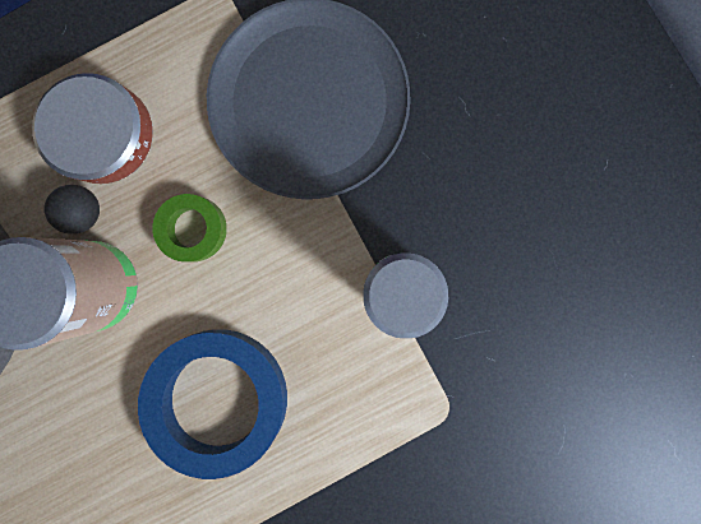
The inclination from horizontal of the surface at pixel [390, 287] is 0°.
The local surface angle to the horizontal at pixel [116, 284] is 90°.
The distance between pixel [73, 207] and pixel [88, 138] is 55 mm.
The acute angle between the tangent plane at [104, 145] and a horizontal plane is 0°.
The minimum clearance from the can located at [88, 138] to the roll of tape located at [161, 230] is 40 mm.
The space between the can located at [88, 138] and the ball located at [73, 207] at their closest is 4 mm.
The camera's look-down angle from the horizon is 87°.
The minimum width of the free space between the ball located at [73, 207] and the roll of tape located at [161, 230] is 45 mm.
